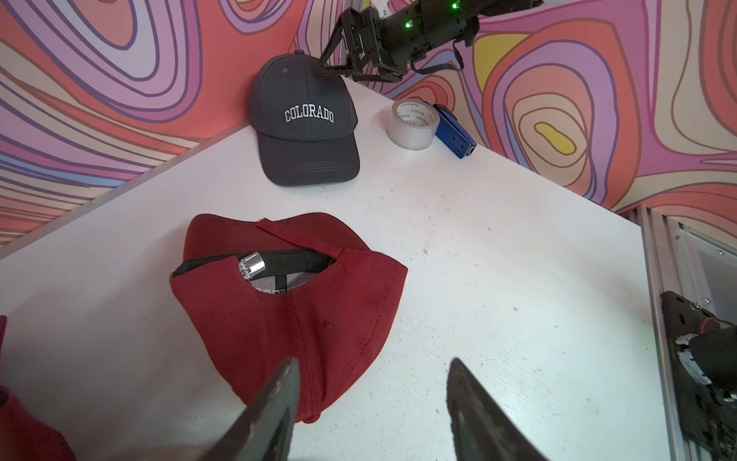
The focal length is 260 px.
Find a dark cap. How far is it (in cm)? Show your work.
Pixel: (303, 119)
Endpoints: (284, 54), (321, 183)
Span in pixels = √((321 − 284)² + (183 − 54)²) = 134 px
Actual span ≈ 20.5 cm
Distance from the camera = focal length × actual span / span in pixels = 260 × 20.5 / 134 = 39.8 cm
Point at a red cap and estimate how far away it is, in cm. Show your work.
Pixel: (326, 324)
Endpoints: (184, 272), (383, 343)
Span in pixels = √((383 − 184)² + (343 − 272)²) = 211 px
Actual span ≈ 18.3 cm
Distance from the camera = focal length × actual span / span in pixels = 260 × 18.3 / 211 = 22.5 cm
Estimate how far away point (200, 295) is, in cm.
21.5
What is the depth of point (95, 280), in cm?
28.2
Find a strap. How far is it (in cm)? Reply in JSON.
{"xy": [295, 237], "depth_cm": 30.8}
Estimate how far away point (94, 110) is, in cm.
32.2
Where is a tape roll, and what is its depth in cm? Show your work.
Pixel: (415, 117)
Endpoints: (390, 120), (436, 129)
Span in pixels = √((436 − 390)² + (129 − 120)²) = 47 px
Actual span ≈ 8.9 cm
Distance from the camera = focal length × actual span / span in pixels = 260 × 8.9 / 47 = 49.2 cm
